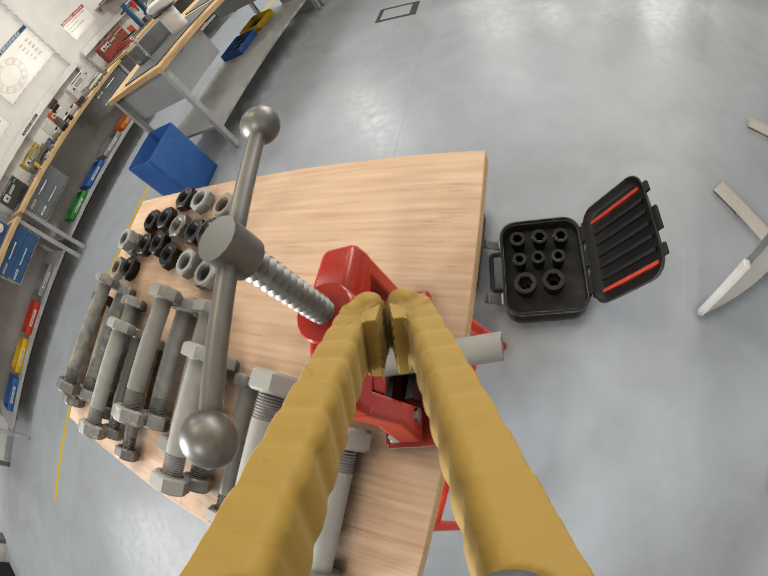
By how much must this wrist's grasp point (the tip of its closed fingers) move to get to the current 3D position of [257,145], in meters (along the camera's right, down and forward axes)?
(-0.091, -0.122, 0.014)

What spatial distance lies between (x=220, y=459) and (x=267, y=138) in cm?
21.6

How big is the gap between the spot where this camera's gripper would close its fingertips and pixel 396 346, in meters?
0.036

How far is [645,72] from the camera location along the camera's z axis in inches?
57.74

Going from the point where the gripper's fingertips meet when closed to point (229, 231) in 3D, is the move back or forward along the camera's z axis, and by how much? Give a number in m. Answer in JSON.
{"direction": "back", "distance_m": 0.031}

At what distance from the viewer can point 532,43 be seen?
182.8 centimetres

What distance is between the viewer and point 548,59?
5.684 feet

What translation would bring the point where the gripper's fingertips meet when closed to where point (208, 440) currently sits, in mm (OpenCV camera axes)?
(-84, 48, -76)

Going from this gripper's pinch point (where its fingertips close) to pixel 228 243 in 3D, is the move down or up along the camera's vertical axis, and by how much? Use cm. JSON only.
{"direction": "up", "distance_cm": 4.7}

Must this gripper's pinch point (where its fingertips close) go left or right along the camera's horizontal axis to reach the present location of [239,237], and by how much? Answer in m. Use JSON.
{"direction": "left", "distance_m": 0.083}

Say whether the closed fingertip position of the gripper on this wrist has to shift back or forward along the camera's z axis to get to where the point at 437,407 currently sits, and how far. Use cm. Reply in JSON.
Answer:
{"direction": "back", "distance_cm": 11.5}

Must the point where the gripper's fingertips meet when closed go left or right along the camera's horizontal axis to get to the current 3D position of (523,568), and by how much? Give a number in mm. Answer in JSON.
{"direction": "right", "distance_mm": 23}

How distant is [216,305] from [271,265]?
0.176 feet

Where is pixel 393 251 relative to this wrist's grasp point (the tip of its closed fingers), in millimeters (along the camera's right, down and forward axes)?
(12, -79, 362)

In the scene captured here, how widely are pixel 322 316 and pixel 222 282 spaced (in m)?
0.109

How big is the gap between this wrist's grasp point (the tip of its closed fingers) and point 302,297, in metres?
0.073

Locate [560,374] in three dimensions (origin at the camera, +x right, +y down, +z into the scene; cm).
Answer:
(58.8, 28.8, 116.7)

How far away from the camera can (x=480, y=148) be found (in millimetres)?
1655

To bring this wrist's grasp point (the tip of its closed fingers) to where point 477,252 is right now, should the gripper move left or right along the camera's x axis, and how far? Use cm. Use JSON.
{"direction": "right", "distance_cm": 13.4}

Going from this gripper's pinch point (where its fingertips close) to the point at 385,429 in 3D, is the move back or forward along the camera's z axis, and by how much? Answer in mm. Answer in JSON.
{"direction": "forward", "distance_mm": 176}
